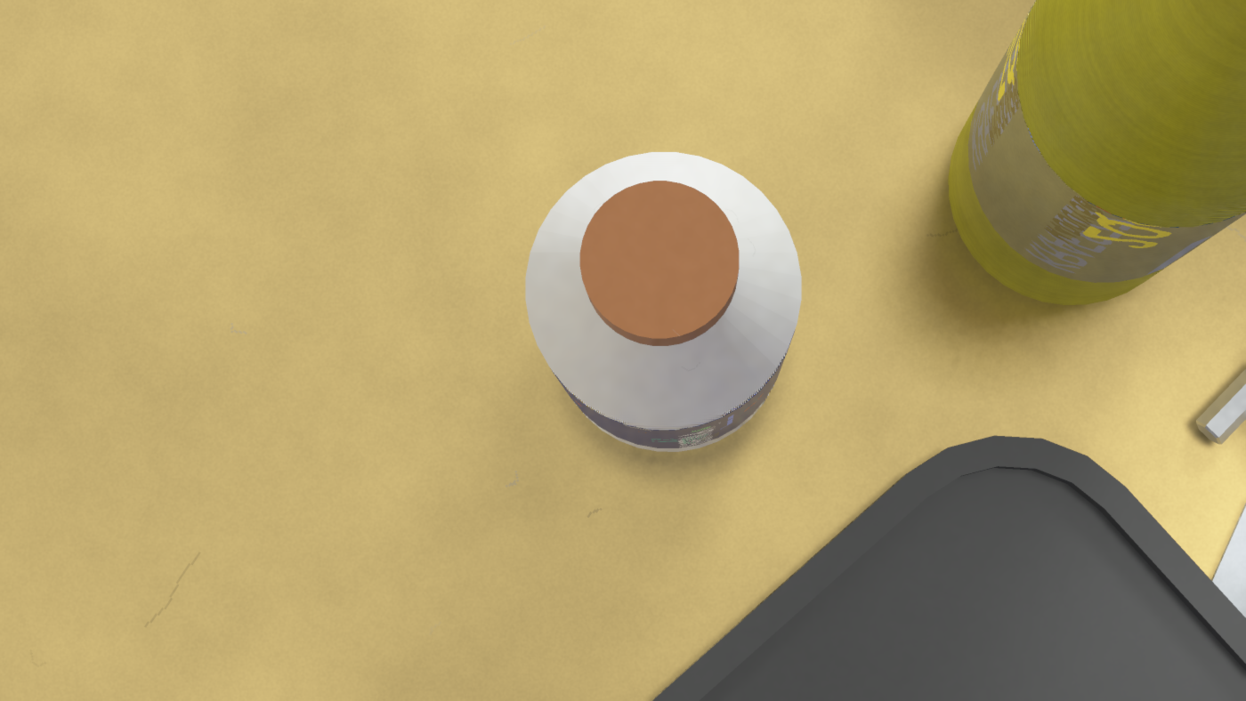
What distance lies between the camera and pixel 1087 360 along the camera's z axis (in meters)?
0.521

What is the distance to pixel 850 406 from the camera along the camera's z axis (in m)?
0.522

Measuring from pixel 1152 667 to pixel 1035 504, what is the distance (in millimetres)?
47

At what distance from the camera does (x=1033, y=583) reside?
51.0 centimetres

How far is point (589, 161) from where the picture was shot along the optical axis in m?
0.530

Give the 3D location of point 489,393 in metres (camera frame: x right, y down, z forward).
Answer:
(-0.033, 0.011, 0.525)

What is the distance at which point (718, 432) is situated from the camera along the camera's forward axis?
48.9cm

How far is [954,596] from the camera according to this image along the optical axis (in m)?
0.511

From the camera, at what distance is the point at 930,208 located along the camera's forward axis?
1.726 ft

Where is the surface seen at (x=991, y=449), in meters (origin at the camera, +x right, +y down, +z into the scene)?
(0.088, 0.024, 0.507)

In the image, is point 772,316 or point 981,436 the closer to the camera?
point 772,316

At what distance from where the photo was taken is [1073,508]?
1.680ft

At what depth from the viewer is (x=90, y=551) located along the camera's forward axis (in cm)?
52.4

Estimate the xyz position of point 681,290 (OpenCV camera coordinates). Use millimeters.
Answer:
(11, -11, 398)

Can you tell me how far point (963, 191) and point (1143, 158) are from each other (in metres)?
0.126

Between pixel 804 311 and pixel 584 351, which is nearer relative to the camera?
pixel 584 351

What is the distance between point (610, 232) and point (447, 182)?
13.9 centimetres

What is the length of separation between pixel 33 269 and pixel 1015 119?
0.253 m

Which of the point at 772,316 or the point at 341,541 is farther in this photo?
the point at 341,541

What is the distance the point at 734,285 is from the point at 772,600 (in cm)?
13.0

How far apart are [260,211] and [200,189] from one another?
0.053 ft
